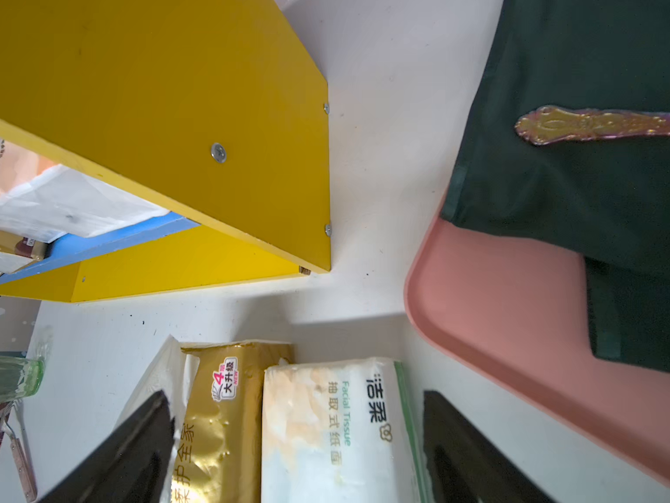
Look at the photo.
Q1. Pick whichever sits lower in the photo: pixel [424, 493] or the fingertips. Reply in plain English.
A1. In the photo, pixel [424, 493] appears lower than the fingertips.

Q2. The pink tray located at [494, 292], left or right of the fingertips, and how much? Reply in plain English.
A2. The horizontal offset in the image from the tool tip to the pink tray located at [494, 292] is 12.6 cm to the right.

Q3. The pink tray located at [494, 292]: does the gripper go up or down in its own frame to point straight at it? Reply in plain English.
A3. In the gripper's frame, pointing straight at the pink tray located at [494, 292] requires the gripper to move down.

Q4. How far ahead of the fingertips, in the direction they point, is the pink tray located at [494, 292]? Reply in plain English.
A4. The pink tray located at [494, 292] lies ahead of the gripper tips, along the gripper axis, by 9.1 cm.

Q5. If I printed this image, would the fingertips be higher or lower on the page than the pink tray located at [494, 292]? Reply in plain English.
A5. In the image, the fingertips appear lower than the pink tray located at [494, 292].

